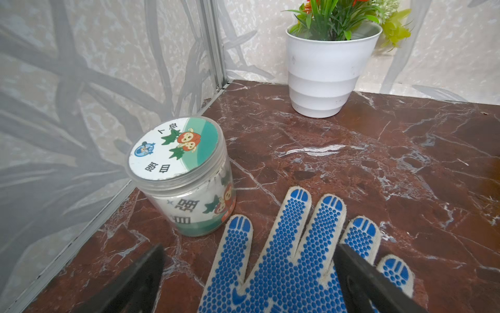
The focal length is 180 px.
Gripper fingertips — closer to the white flowerpot or the blue-dotted glove? Answer: the blue-dotted glove
How far are the gripper fingertips from the printed jar (cm)? Answer: around 7.7 cm
